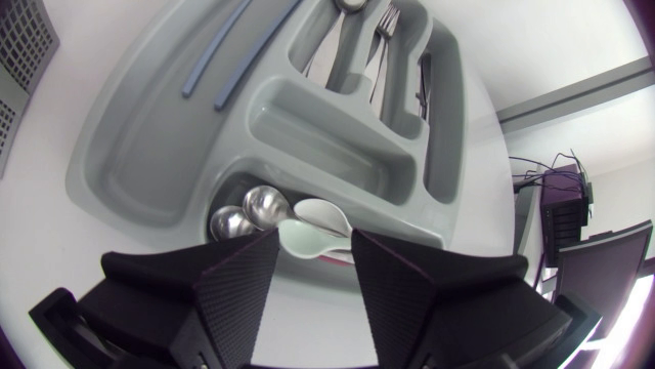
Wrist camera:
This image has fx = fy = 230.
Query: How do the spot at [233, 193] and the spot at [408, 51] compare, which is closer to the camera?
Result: the spot at [233, 193]
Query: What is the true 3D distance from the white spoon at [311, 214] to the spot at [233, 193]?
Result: 51 millimetres
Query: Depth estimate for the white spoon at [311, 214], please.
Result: 149 millimetres
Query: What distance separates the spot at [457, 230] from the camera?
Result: 252 millimetres
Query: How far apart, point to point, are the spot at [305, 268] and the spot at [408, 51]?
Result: 247 millimetres
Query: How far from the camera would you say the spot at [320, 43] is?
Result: 196 millimetres
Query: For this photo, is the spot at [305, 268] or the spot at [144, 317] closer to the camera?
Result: the spot at [144, 317]
